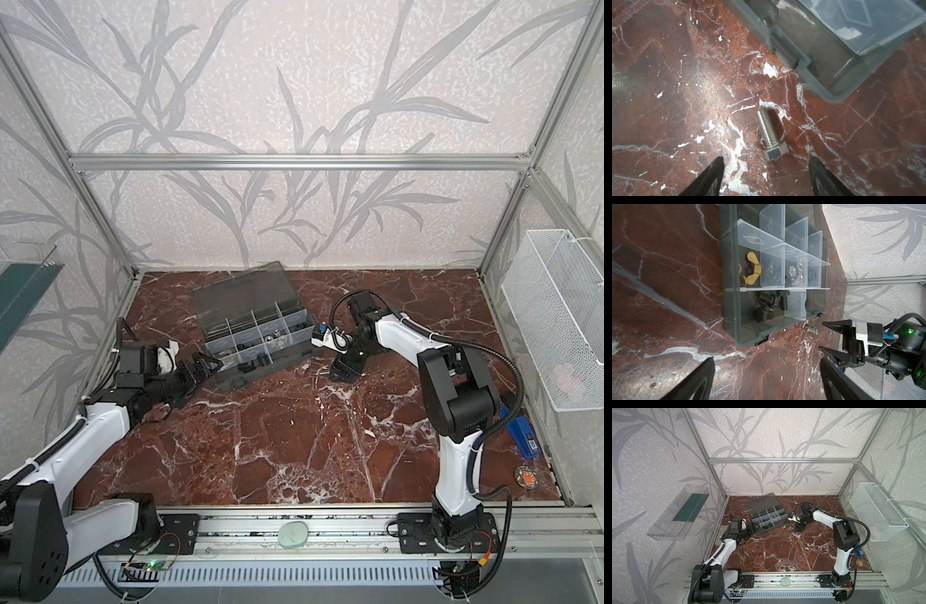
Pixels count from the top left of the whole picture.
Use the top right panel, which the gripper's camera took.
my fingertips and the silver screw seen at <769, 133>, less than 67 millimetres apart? Yes.
